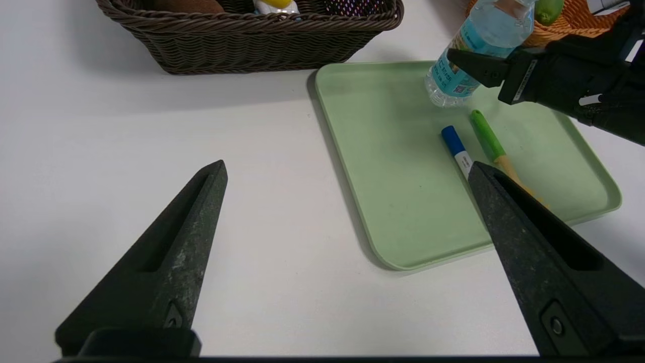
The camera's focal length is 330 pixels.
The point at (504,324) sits 32 centimeters from the camera.
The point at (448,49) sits 38 centimeters from the camera.
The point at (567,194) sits 42 centimeters from the camera.
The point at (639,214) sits 44 centimeters from the camera.
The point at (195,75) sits 38 centimeters from the camera.
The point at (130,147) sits 32 centimeters from the camera.
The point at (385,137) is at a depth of 40 centimeters.
